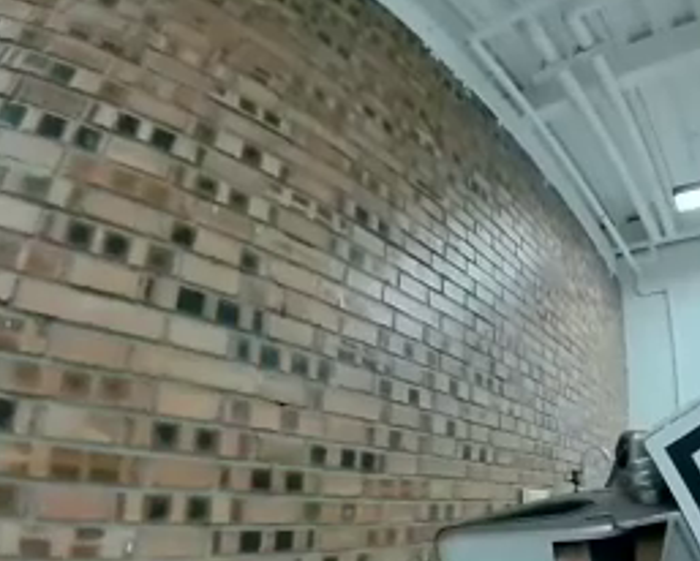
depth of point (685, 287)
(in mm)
2833
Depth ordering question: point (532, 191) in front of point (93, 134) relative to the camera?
No.
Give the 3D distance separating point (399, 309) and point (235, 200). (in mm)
490
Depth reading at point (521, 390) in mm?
1455
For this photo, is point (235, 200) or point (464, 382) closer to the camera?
point (235, 200)
